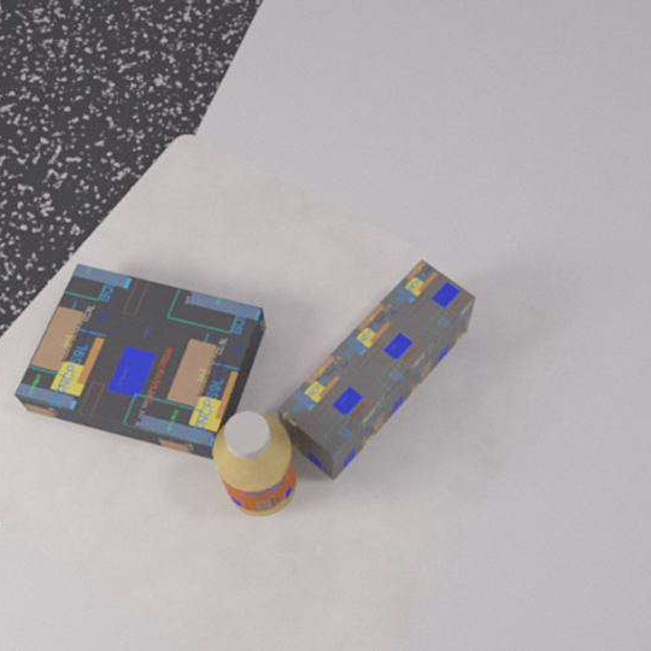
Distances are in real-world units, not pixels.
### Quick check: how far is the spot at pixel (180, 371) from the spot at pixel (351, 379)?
13.9cm.

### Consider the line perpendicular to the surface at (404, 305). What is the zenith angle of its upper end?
0 degrees.

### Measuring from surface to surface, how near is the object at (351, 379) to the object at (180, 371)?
4.3cm.

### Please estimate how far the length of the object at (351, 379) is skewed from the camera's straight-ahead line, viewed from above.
45 degrees.

